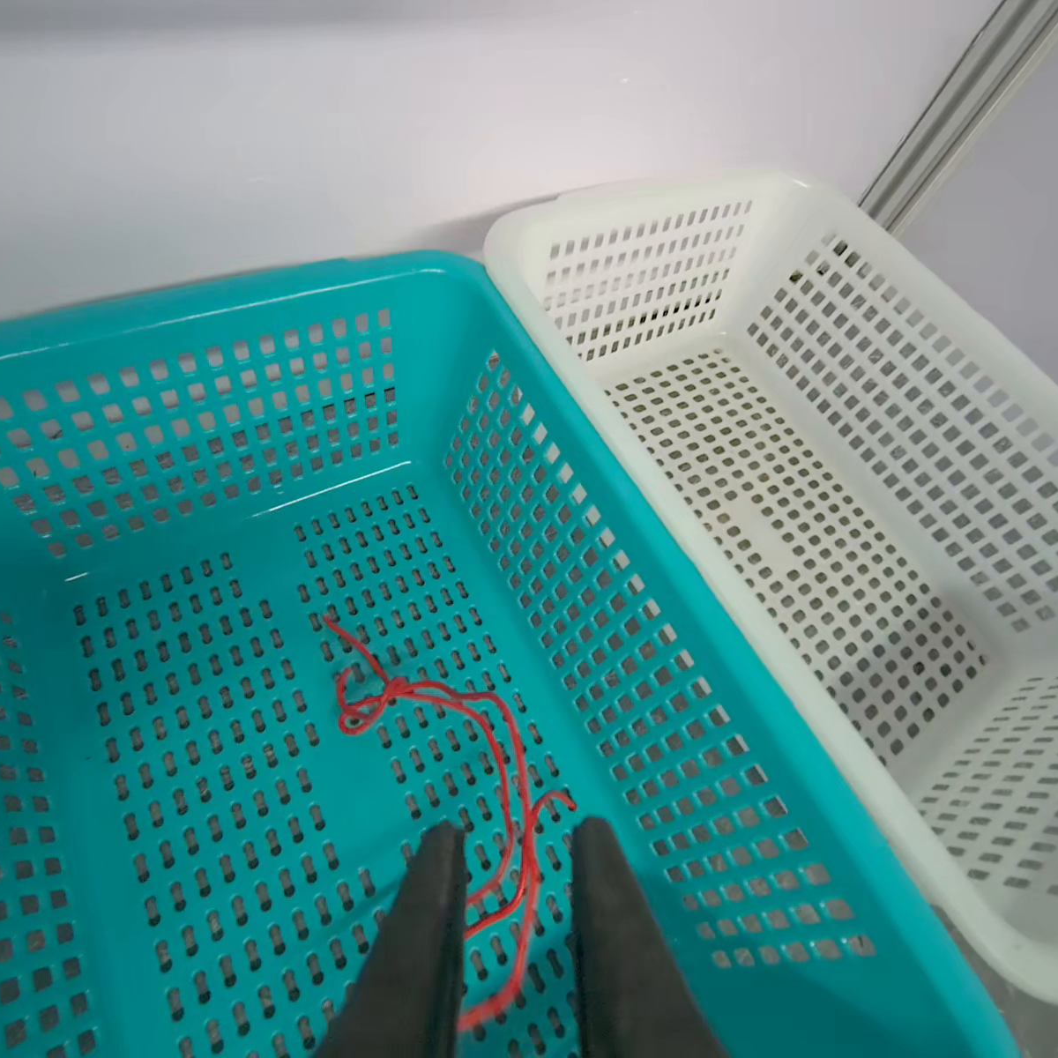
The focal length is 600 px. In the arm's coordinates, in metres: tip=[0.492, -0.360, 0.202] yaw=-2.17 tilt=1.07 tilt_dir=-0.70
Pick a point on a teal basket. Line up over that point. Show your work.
Teal basket: at (64, 839)
Spot straight below the gripper: (419, 919)
Gap right in the picture ~ -0.135 m
Gap up in the picture ~ 0.023 m
Picture right, in the arm's axes = (cos(yaw), sin(yaw)) = (cos(-2.17), sin(-2.17)) = (-0.564, -0.826)
Picture up, in the arm's axes = (-sin(yaw), cos(yaw)) = (0.826, -0.564)
Move = gap right * picture right + gap up * picture up = -0.135 * (-0.564, -0.826) + 0.023 * (0.826, -0.564) = (0.095, 0.099) m
Goal = tip + move = (0.492, -0.360) + (0.095, 0.099) = (0.587, -0.261) m
Distance to move = sqrt(0.095**2 + 0.099**2) = 0.137 m
Lined up before the move (within 0.02 m)? 0.137 >= 0.02, so no
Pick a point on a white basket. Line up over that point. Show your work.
White basket: at (1028, 651)
Spot straight below the gripper: (419, 919)
Gap right in the picture ~ 0.335 m
Gap up in the picture ~ 0.120 m
Picture right, in the arm's axes = (cos(yaw), sin(yaw)) = (cos(-2.17), sin(-2.17)) = (-0.564, -0.826)
Picture up, in the arm's axes = (-sin(yaw), cos(yaw)) = (0.826, -0.564)
Move = gap right * picture right + gap up * picture up = 0.335 * (-0.564, -0.826) + 0.120 * (0.826, -0.564) = (-0.090, -0.344) m
Goal = tip + move = (0.492, -0.360) + (-0.090, -0.344) = (0.402, -0.704) m
Distance to move = sqrt((-0.090)**2 + (-0.344)**2) = 0.356 m
Lined up before the move (within 0.02 m)? 0.356 >= 0.02, so no
